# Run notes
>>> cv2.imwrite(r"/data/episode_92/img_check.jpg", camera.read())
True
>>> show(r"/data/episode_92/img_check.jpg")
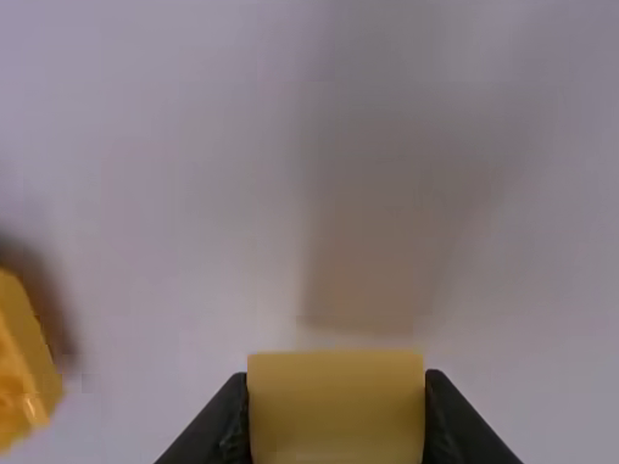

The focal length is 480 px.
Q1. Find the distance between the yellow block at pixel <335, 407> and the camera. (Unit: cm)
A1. 8 cm

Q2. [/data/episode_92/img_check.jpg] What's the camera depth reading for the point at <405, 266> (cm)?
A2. 12 cm

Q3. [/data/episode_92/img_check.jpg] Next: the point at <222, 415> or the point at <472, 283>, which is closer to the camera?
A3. the point at <222, 415>

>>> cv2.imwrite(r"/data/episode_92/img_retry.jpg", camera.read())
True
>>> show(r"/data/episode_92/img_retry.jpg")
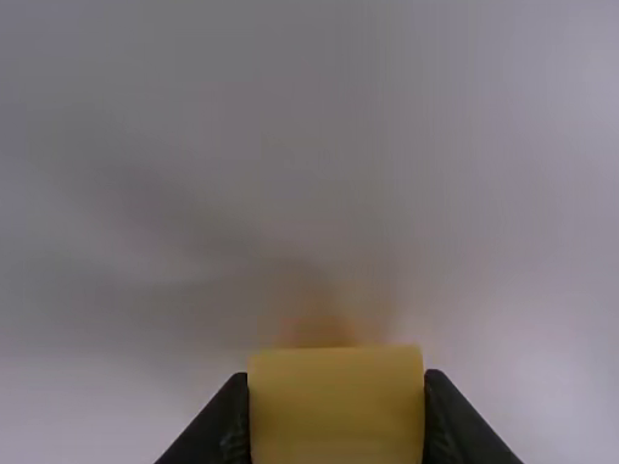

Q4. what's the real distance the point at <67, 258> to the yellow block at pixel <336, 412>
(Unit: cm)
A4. 6 cm

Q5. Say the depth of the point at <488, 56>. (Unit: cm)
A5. 8 cm

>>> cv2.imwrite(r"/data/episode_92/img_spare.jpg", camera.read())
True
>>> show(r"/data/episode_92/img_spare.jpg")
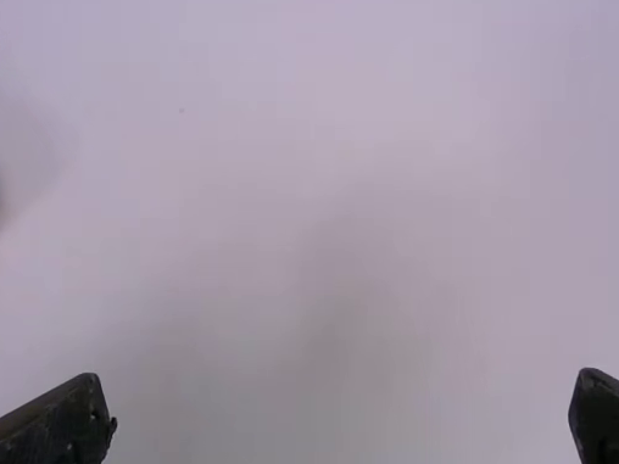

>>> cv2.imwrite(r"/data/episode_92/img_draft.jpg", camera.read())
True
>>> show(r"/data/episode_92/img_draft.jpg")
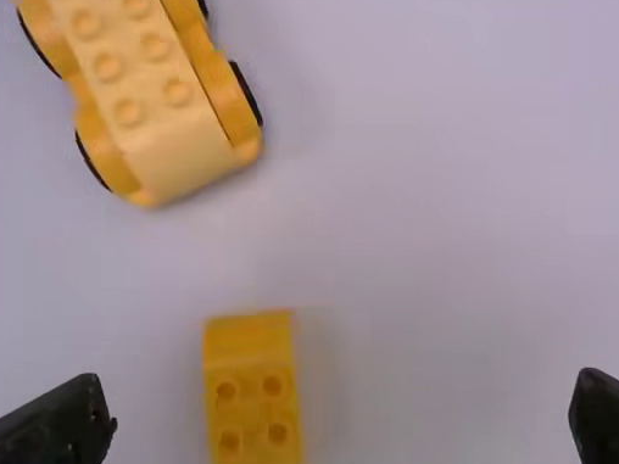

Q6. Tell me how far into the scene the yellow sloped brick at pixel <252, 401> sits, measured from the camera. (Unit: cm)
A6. 16 cm

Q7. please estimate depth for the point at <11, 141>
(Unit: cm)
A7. 19 cm

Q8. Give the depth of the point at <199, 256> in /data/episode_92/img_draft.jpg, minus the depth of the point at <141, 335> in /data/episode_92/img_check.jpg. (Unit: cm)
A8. 4 cm

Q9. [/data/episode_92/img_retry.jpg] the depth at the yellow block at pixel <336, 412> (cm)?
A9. 8 cm

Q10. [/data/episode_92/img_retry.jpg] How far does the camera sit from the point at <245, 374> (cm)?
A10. 9 cm

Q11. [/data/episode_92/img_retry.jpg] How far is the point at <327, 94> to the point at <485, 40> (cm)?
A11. 3 cm

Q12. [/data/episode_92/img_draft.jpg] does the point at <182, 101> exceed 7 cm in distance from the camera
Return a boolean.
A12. true

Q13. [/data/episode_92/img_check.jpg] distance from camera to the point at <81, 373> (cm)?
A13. 16 cm

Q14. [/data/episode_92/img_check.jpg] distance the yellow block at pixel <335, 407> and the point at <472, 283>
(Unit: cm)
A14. 5 cm

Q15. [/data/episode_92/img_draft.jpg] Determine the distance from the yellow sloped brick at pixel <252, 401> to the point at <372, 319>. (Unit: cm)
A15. 6 cm

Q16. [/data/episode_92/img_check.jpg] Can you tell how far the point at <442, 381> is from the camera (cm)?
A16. 8 cm

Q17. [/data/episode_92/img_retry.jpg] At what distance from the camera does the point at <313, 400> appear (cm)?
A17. 8 cm

